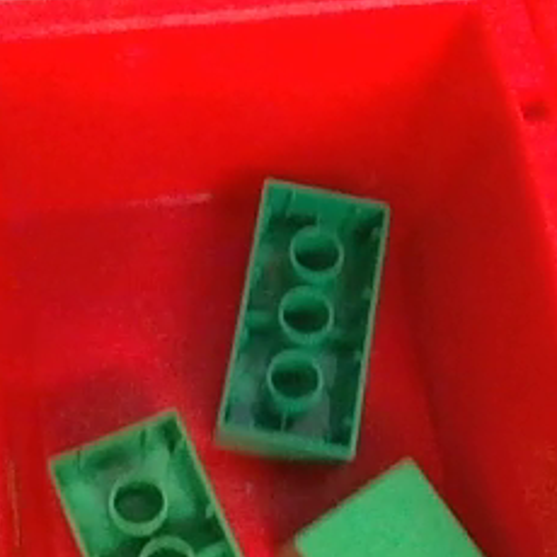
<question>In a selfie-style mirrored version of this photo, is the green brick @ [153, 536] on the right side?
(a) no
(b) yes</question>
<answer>b</answer>
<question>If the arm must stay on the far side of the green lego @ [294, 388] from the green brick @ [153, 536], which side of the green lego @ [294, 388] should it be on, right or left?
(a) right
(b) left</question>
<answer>a</answer>
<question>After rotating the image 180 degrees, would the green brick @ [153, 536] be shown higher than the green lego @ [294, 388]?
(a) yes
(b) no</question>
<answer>a</answer>
